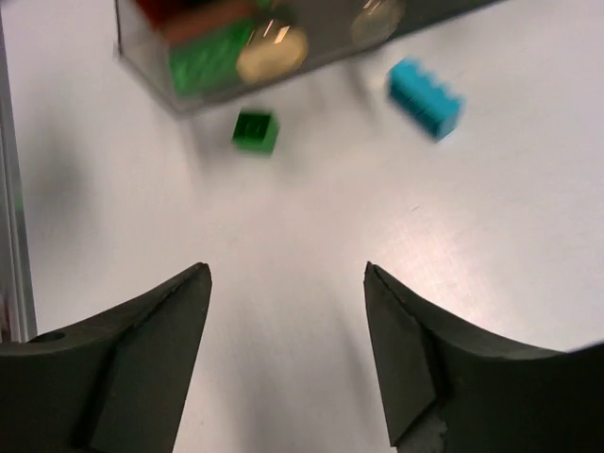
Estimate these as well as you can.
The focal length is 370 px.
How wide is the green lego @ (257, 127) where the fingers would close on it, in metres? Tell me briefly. In reality, the green lego @ (257, 127) is 0.037 metres wide.
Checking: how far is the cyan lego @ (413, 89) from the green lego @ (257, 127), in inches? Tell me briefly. Measured in 3D, the distance from the cyan lego @ (413, 89) to the green lego @ (257, 127) is 5.3 inches.
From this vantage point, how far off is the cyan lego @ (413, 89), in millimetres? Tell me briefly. In camera coordinates, the cyan lego @ (413, 89) has a depth of 287 millimetres.
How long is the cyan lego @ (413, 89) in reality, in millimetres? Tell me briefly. Judging from the image, the cyan lego @ (413, 89) is about 68 millimetres long.
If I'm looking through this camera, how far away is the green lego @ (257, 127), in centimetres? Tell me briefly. The green lego @ (257, 127) appears at a camera distance of 32.6 centimetres.
